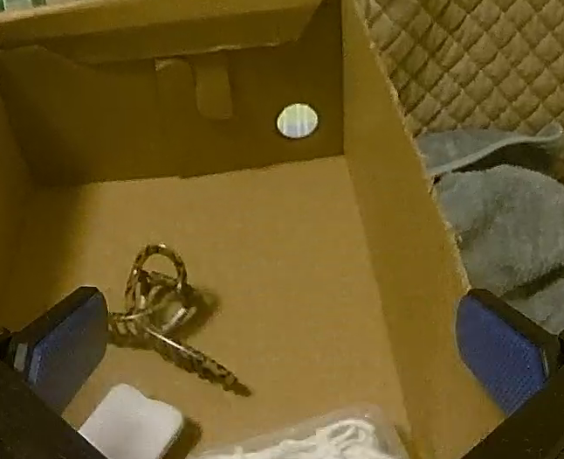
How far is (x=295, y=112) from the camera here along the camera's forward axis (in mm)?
392

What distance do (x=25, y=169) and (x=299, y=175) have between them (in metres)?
0.176

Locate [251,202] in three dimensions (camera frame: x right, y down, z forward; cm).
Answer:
(-1.8, -1.6, 39.6)

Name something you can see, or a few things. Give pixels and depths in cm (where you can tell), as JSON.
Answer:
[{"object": "grey towel", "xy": [530, 237], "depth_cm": 60.8}, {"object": "small white case", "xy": [133, 429], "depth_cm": 27.3}, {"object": "open cardboard box", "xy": [399, 141]}]

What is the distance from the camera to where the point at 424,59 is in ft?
2.127

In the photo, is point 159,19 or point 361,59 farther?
point 159,19

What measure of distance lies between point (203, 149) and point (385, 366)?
17.6cm

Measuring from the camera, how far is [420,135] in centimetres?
70.1

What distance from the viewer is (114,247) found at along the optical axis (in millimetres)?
377

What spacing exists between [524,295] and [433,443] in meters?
0.433

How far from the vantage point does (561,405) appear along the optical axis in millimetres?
75

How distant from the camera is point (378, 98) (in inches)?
10.66

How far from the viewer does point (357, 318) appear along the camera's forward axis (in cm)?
33.2

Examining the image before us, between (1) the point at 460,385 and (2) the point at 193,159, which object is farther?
(2) the point at 193,159

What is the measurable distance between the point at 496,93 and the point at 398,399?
479 millimetres

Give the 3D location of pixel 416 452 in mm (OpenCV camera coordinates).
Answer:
(58, 98, 270)

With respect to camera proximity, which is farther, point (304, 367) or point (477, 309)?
point (304, 367)

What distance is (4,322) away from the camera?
0.336 metres
